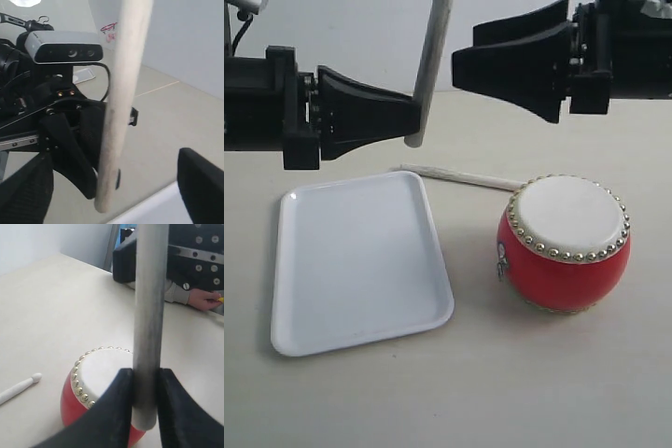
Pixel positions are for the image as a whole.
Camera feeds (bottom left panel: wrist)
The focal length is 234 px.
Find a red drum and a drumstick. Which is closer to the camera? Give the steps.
Red drum: pixel (95, 377), depth: about 30.6 cm
Drumstick: pixel (149, 290), depth: about 10.9 cm
Comparison: 10.9 < 30.6
Closer: drumstick
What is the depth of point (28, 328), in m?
0.500
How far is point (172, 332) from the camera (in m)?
0.660
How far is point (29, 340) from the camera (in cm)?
47.3
